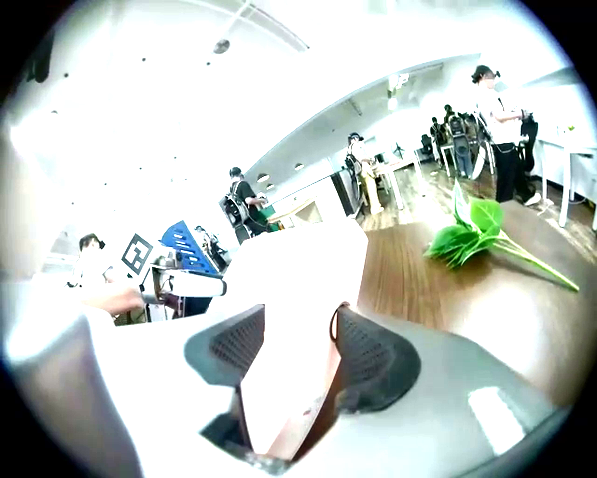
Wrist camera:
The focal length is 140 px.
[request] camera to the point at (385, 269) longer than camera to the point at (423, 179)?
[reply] nope
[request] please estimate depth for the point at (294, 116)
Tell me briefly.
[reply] Roughly 2.2 metres from the viewpoint.
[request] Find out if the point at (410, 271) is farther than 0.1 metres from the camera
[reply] yep
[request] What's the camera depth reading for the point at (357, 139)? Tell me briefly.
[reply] About 2.0 metres from the camera.
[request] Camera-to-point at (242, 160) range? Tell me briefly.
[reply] Roughly 3.4 metres from the viewpoint.
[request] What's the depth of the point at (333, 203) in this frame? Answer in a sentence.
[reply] It's 2.7 metres away.
